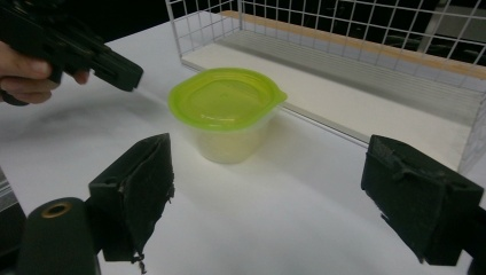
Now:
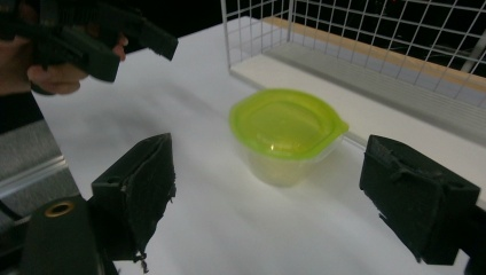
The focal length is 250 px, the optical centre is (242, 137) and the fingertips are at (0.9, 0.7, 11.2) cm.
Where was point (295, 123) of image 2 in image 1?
[236, 98]
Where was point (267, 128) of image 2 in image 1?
[209, 107]
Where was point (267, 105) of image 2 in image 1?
[208, 85]
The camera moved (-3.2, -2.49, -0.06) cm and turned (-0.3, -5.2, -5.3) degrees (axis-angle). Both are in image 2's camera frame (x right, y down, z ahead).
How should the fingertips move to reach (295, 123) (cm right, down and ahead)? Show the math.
Same point in image 1: (236, 98)
Lens distortion: small
Corrected for the turn = (236, 98) rotated by (0.3, 5.2, 5.3) degrees = (262, 97)
Shift in x = 262 − 295 = -33 px
Pixels from centre = 262 − 242 = 20 px
Depth = (focal length × move right − pixels from centre × move ahead) ÷ shift = (250 × (-3.2) − 20 × (-0.06)) ÷ (-33) = (-800 − (-1.2)) ÷ (-33) = -798.8 ÷ (-33) = 24.2 cm
Right of the camera = (x − centre x) × depth ÷ focal length = (295 − 242) × 24.2 ÷ 250 = 5.1 cm
Down from the camera = (y − centre y) × depth ÷ focal length = (123 − 137) × 24.2 ÷ 250 = -1.4 cm
From the fingertips = (right, down, depth) − fingertips = (5.1, -1.4, 24.2) − (0.9, 0.7, 11.2) = (4.2, -2.1, 13.0) cm
Between the fingers? no
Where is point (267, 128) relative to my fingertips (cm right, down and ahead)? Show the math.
Same point in image 1: (209, 107)
Lens distortion: small
Corrected for the turn = (209, 107) rotated by (0.3, 5.2, 5.3) degrees = (235, 104)
Shift in x = 235 − 267 = -32 px
Pixels from centre = 235 − 242 = -7 px
Depth = (focal length × move right − pixels from centre × move ahead) ÷ shift = (250 × (-3.2) − (-7) × (-0.06)) ÷ (-32) = (-800 − 0.42) ÷ (-32) = -800.42 ÷ (-32) = 25.0 cm
Right of the camera = (x − centre x) × depth ÷ focal length = (267 − 242) × 25.0 ÷ 250 = 2.5 cm
Down from the camera = (y − centre y) × depth ÷ focal length = (128 − 137) × 25.0 ÷ 250 = -0.9 cm
From the fingertips = (right, down, depth) − fingertips = (2.5, -0.9, 25.0) − (0.9, 0.7, 11.2) = (1.6, -1.6, 13.8) cm
Between the fingers? no
